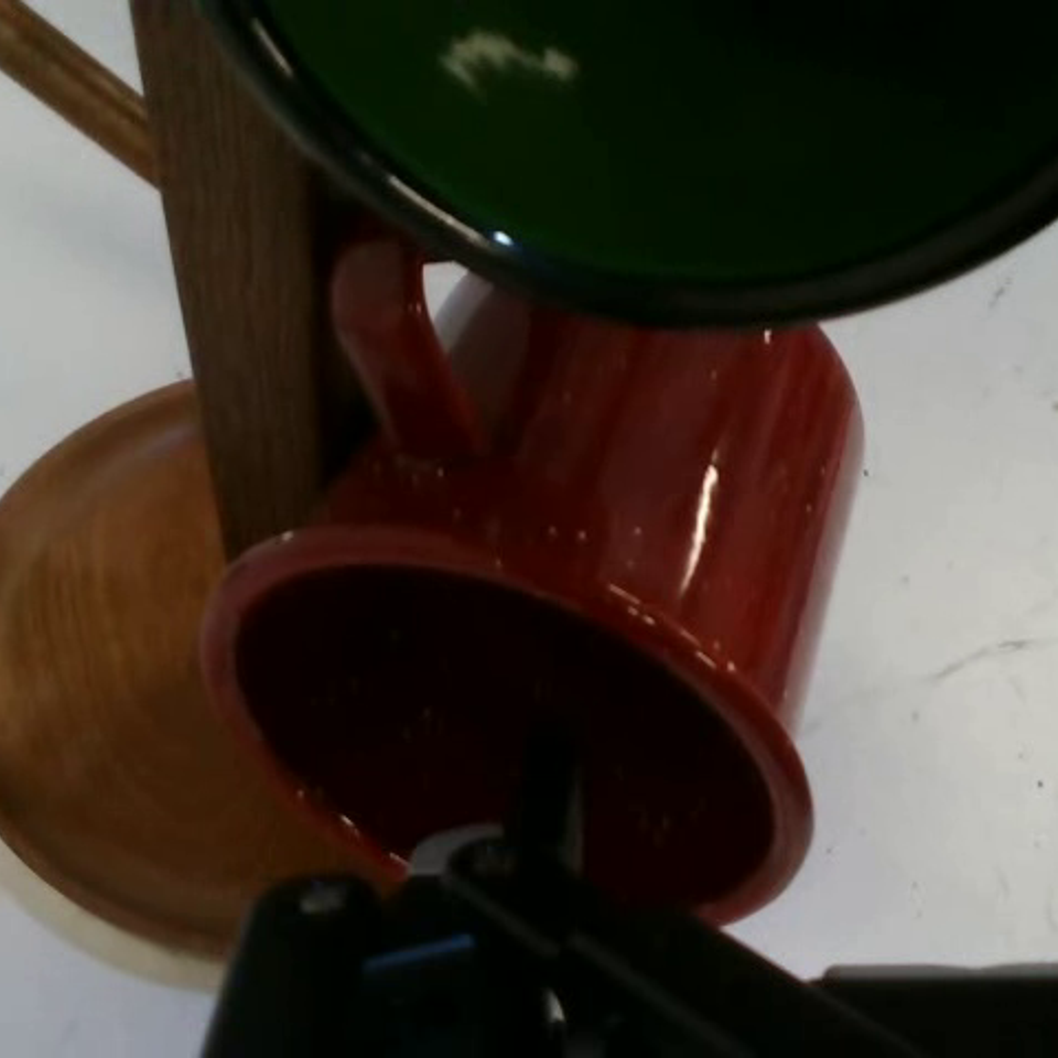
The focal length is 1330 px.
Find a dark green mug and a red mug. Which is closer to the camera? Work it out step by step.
Dark green mug: at (644, 159), depth ~ 13.3 cm
Red mug: at (580, 538), depth ~ 18.4 cm
Comparison: 13.3 < 18.4
Closer to the camera: dark green mug
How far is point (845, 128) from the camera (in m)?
0.13
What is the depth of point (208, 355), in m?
0.20
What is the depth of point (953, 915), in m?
0.30
